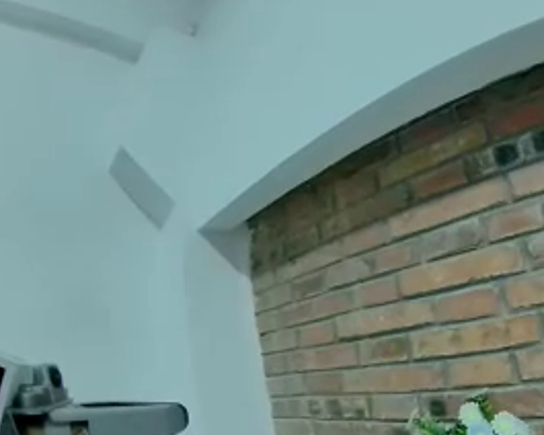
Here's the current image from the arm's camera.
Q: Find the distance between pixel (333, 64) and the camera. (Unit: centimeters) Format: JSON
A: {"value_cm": 59.1}
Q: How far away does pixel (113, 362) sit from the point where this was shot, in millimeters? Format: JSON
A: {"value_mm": 763}
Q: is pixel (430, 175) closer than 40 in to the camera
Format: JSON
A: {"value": true}
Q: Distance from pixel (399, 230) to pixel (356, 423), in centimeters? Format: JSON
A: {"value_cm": 41.6}
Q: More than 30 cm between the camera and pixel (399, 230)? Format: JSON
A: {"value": true}
